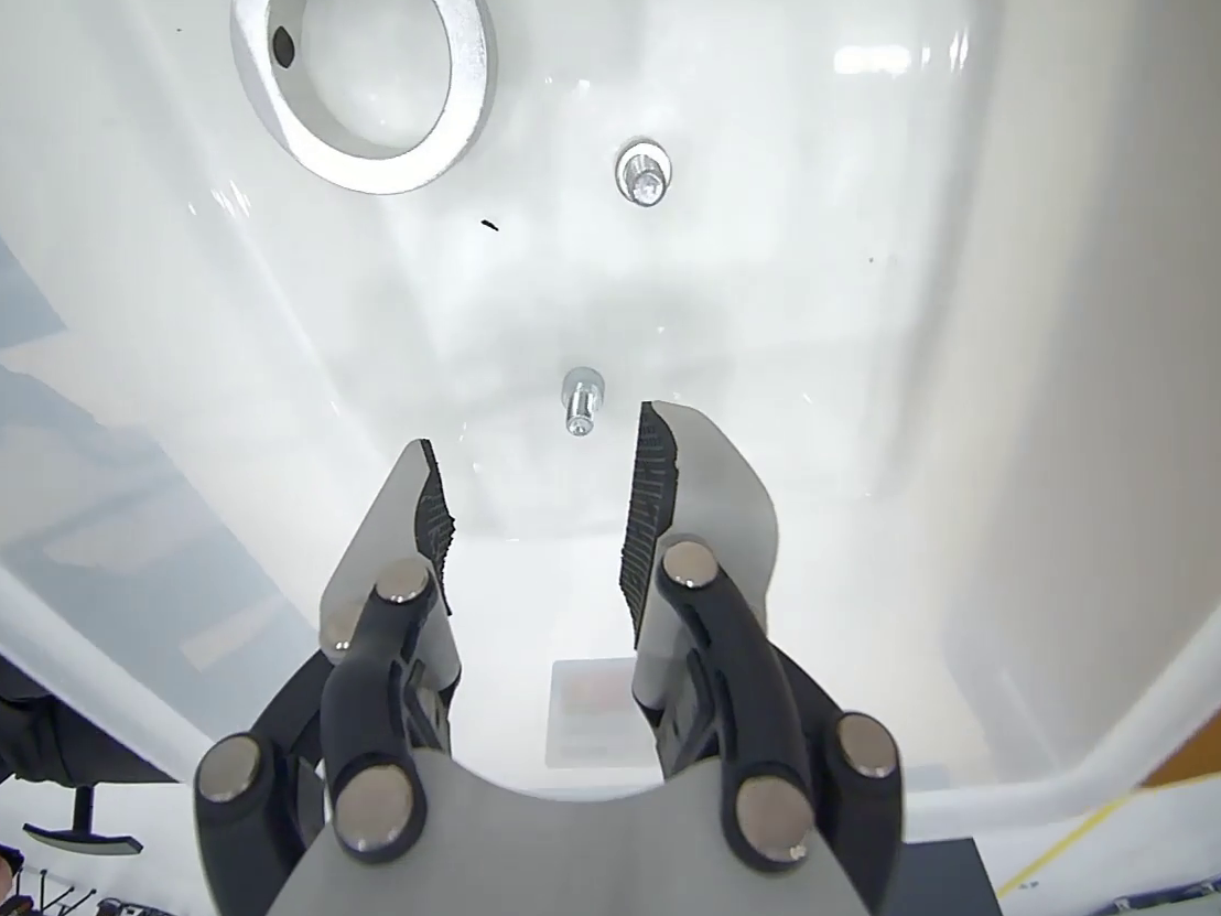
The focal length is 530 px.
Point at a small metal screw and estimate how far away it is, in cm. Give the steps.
Location: (585, 396)
Opposite edges: (582, 367), (582, 435)
Apparent span = 435 - 367 = 68 px
Real span ~ 2.0 cm
Depth = focal length * real span / apparent span = 530 * 2.0 / 68 = 15.6 cm
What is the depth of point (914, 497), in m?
0.178
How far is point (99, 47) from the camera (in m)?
0.109
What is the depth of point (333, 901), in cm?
5.1
